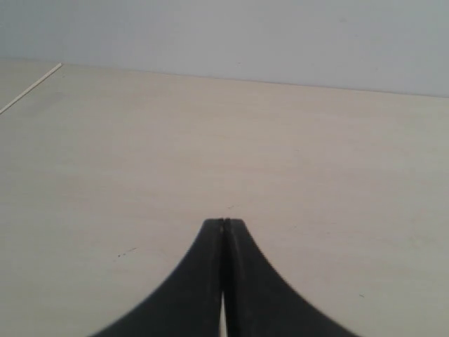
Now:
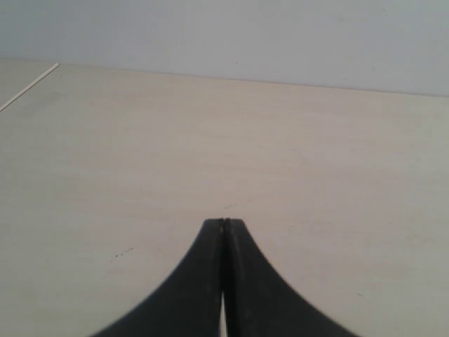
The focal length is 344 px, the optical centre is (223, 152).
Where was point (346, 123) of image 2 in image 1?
[347, 124]
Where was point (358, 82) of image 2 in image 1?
[359, 83]
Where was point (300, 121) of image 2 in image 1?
[301, 121]
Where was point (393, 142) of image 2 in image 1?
[394, 143]
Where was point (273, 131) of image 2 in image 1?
[275, 132]
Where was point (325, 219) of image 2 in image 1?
[325, 220]
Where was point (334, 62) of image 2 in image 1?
[335, 63]
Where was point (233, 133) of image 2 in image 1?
[234, 133]
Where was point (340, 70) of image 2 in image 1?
[342, 71]
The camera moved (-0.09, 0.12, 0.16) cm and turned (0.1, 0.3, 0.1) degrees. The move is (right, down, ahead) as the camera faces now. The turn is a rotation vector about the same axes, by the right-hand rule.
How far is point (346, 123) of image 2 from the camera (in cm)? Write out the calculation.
Same point in image 1: (347, 124)
Lens distortion: small
With the camera's turn undone = (347, 124) rotated by (-0.1, -0.3, -0.1) degrees = (345, 124)
Disparity in x = 345 - 346 = -1 px, too small to triangulate
Depth ≈ 53.5 cm
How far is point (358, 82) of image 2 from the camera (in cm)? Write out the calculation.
Same point in image 1: (359, 83)
Lens distortion: small
With the camera's turn undone = (359, 83) rotated by (-0.1, -0.3, -0.1) degrees = (357, 84)
Disparity in y = 84 - 82 = 2 px, too small to triangulate
Depth ≈ 64.1 cm
